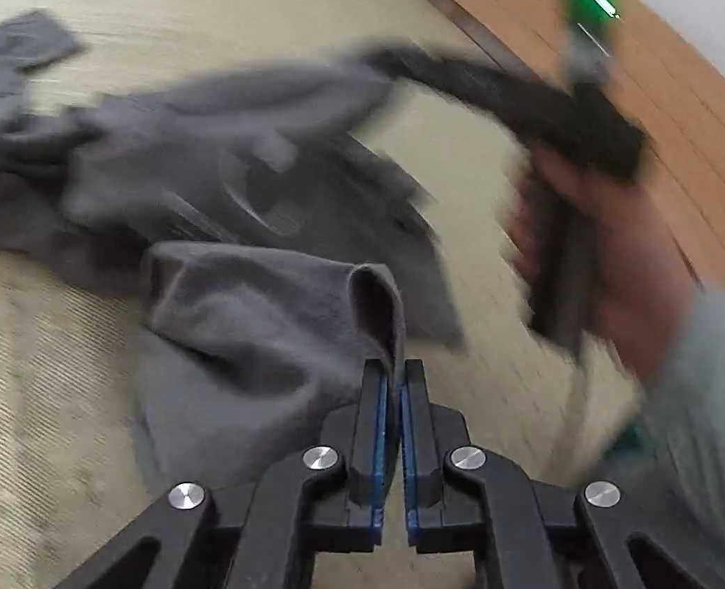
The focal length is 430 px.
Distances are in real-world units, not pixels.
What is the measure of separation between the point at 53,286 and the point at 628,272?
328 mm

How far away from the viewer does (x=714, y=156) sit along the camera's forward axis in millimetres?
754

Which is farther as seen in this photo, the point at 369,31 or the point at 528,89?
the point at 369,31

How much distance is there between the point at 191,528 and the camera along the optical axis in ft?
0.198

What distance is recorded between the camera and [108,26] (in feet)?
1.206

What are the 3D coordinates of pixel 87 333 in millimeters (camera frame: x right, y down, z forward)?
(-162, 25, 216)

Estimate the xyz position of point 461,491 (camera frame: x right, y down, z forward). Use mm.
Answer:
(19, 39, 76)

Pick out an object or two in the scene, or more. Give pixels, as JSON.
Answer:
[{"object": "grey sweatshirt", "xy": [229, 168]}, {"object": "woven straw-coloured mat", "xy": [11, 393]}]

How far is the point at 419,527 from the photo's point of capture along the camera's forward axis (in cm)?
7.0

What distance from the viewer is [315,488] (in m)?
0.076

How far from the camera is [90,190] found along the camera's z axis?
212 mm

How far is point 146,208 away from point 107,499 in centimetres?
15.7

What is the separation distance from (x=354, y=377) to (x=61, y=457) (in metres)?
0.164

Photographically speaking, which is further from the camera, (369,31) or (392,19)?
(392,19)

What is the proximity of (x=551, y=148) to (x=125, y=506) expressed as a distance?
0.914ft

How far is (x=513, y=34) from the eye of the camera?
1.098 meters

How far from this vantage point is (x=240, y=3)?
0.548 meters

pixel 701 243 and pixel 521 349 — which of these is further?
pixel 701 243
